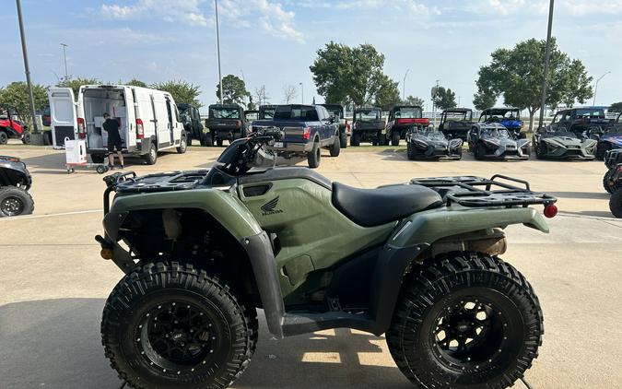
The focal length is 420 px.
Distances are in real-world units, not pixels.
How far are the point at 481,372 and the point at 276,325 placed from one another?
47.1 inches

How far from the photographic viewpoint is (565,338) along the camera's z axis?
3125 millimetres

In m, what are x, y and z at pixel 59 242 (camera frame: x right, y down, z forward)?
(-3.21, 0.62, 5.41)

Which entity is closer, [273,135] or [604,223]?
[273,135]

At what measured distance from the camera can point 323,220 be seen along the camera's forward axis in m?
2.56

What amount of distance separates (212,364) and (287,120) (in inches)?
481

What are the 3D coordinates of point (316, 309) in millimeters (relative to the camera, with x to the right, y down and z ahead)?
(34, 707, 2617)

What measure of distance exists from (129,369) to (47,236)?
13.8ft

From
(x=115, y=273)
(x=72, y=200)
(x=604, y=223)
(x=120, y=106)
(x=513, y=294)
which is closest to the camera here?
(x=513, y=294)

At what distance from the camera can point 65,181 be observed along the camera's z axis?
1080cm

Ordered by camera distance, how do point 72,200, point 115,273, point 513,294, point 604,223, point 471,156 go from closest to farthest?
1. point 513,294
2. point 115,273
3. point 604,223
4. point 72,200
5. point 471,156

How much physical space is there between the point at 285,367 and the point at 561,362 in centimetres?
184

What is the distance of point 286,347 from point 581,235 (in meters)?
4.78

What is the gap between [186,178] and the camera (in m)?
2.92

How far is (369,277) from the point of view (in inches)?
102

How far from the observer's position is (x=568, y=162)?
15.7 metres

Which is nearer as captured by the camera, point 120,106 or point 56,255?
point 56,255

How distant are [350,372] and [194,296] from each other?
116 cm

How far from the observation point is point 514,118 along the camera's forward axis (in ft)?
72.0

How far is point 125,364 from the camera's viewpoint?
237 centimetres

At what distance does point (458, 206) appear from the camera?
2588mm

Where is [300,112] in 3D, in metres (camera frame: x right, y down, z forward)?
(-0.35, -2.80, 14.58)

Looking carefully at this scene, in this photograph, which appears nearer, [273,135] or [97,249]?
[273,135]
